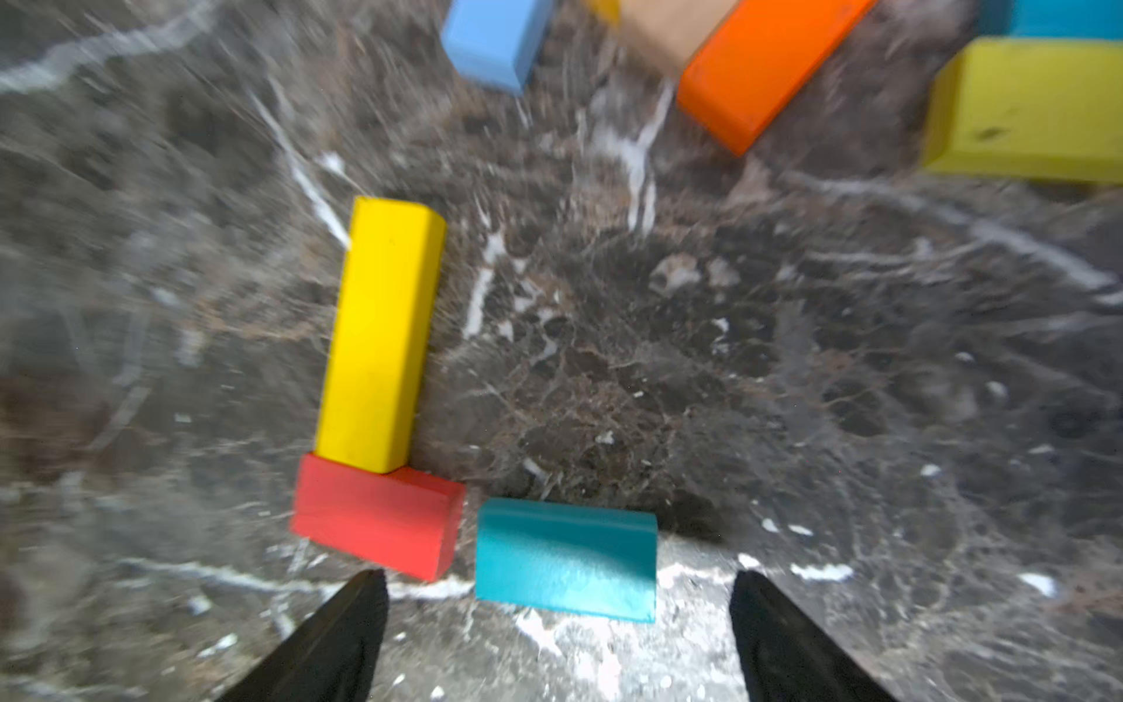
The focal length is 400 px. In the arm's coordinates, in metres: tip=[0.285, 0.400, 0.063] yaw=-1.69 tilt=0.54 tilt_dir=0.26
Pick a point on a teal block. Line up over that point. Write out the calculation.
Teal block: pixel (559, 557)
Going straight down, the gripper lands at: (578, 536)
Gap right in the picture: about -0.005 m
Gap up in the picture: about -0.006 m
Picture right, in the arm's axes = (cos(yaw), sin(yaw)) = (cos(-1.69), sin(-1.69)) = (-0.119, -0.993)
Picture up, in the arm's axes = (-sin(yaw), cos(yaw)) = (0.993, -0.119)
Move = gap right * picture right + gap up * picture up = -0.005 * (-0.119, -0.993) + (-0.006) * (0.993, -0.119) = (-0.005, 0.006) m
New position = tip + move = (0.285, 0.400) + (-0.005, 0.006) = (0.280, 0.406) m
Distance to move = sqrt((-0.005)^2 + 0.006^2) = 0.008 m
Lined up already (within 0.02 m)? 0.008 < 0.02, so yes
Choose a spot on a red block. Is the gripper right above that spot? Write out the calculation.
Red block: pixel (388, 518)
Going straight down, the gripper lands at: (578, 536)
Gap right in the picture: about -0.068 m
Gap up in the picture: about 0.000 m
Picture right, in the arm's axes = (cos(yaw), sin(yaw)) = (cos(-1.69), sin(-1.69)) = (-0.119, -0.993)
Picture up, in the arm's axes = (-sin(yaw), cos(yaw)) = (0.993, -0.119)
Move = gap right * picture right + gap up * picture up = -0.068 * (-0.119, -0.993) + 0.000 * (0.993, -0.119) = (0.008, 0.068) m
New position = tip + move = (0.285, 0.400) + (0.008, 0.068) = (0.293, 0.468) m
Distance to move = sqrt(0.008^2 + 0.068^2) = 0.068 m
Lined up (within 0.02 m)? 0.068 >= 0.02, so no
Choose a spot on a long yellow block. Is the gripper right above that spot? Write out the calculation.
Long yellow block: pixel (392, 269)
Going straight down, the gripper lands at: (578, 536)
Gap right in the picture: about -0.067 m
Gap up in the picture: about 0.083 m
Picture right, in the arm's axes = (cos(yaw), sin(yaw)) = (cos(-1.69), sin(-1.69)) = (-0.119, -0.993)
Picture up, in the arm's axes = (-sin(yaw), cos(yaw)) = (0.993, -0.119)
Move = gap right * picture right + gap up * picture up = -0.067 * (-0.119, -0.993) + 0.083 * (0.993, -0.119) = (0.090, 0.057) m
New position = tip + move = (0.285, 0.400) + (0.090, 0.057) = (0.375, 0.457) m
Distance to move = sqrt(0.090^2 + 0.057^2) = 0.107 m
Lined up (within 0.02 m)? 0.107 >= 0.02, so no
